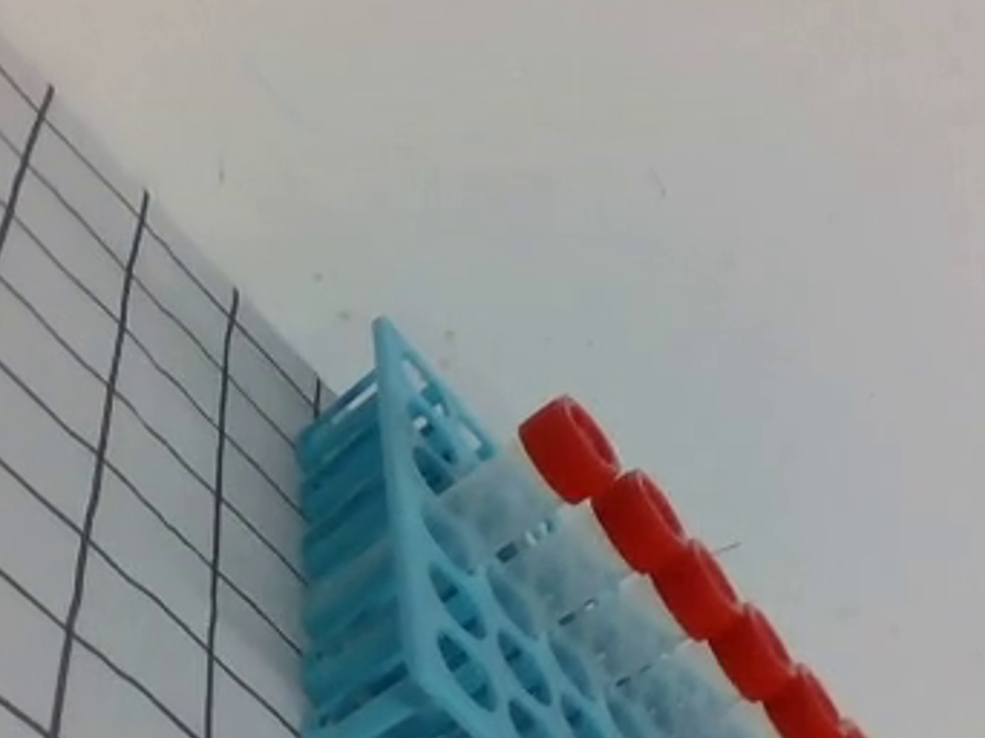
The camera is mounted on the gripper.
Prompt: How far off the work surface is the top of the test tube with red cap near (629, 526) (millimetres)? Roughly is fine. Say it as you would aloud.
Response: One hundred one millimetres.

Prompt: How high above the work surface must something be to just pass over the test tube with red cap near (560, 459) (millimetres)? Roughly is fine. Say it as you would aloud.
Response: Ninety-seven millimetres.

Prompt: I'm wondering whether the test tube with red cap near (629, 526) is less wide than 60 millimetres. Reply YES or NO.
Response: YES.

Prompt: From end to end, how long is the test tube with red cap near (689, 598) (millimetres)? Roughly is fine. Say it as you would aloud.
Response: Forty-seven millimetres.

